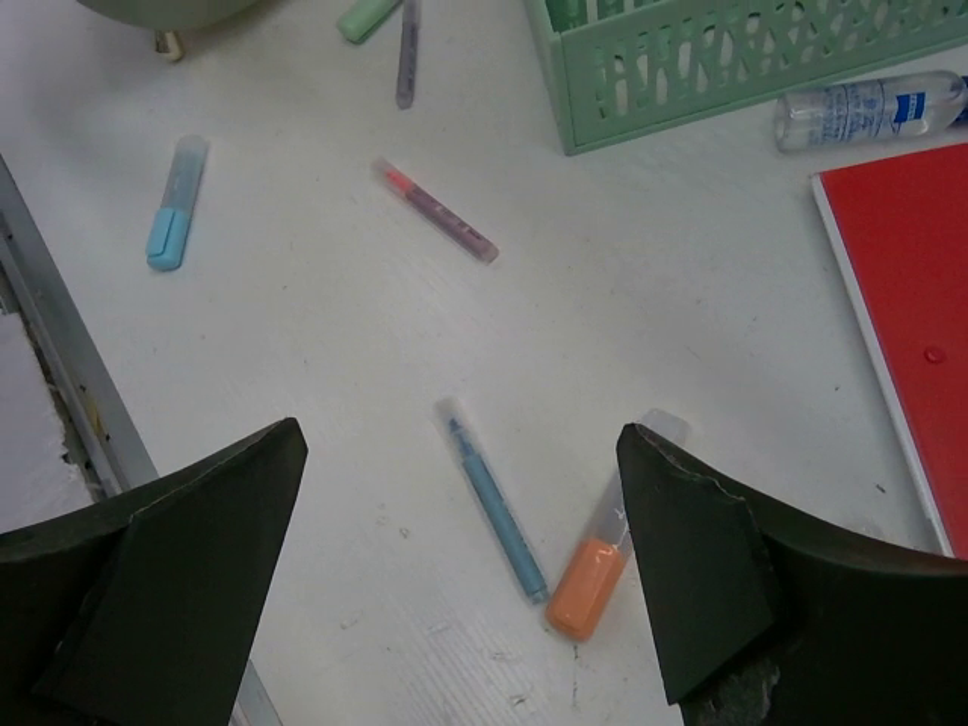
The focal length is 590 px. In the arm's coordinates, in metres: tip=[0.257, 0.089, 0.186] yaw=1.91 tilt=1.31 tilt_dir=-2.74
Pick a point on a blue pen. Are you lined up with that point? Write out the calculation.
Blue pen: pixel (495, 499)
Where the gripper would land if lowered straight down: (542, 539)
Gap right in the image ≈ -0.023 m
Gap up in the image ≈ 0.020 m
Image right, in the arm's axes = (cos(yaw), sin(yaw)) = (cos(1.91), sin(1.91)) = (-0.333, 0.943)
Image up, in the arm's axes = (-sin(yaw), cos(yaw)) = (-0.943, -0.333)
Move = gap right · image right + gap up · image up = -0.023 · (-0.333, 0.943) + 0.020 · (-0.943, -0.333) = (-0.011, -0.028) m
New position = tip + move = (0.257, 0.089) + (-0.011, -0.028) = (0.246, 0.061) m
Distance to move = √((-0.011)² + (-0.028)²) = 0.030 m
Lined up (within 0.02 m)? 0.030 ≥ 0.02, so no
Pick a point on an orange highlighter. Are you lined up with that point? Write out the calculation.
Orange highlighter: pixel (605, 552)
Where the gripper would land if lowered straight down: (542, 539)
Gap right in the image ≈ 0.032 m
Gap up in the image ≈ -0.009 m
Image right, in the arm's axes = (cos(yaw), sin(yaw)) = (cos(1.91), sin(1.91)) = (-0.333, 0.943)
Image up, in the arm's axes = (-sin(yaw), cos(yaw)) = (-0.943, -0.333)
Move = gap right · image right + gap up · image up = 0.032 · (-0.333, 0.943) + (-0.009) · (-0.943, -0.333) = (-0.002, 0.033) m
New position = tip + move = (0.257, 0.089) + (-0.002, 0.033) = (0.255, 0.122) m
Distance to move = √((-0.002)² + 0.033²) = 0.033 m
Lined up (within 0.02 m)? 0.033 ≥ 0.02, so no
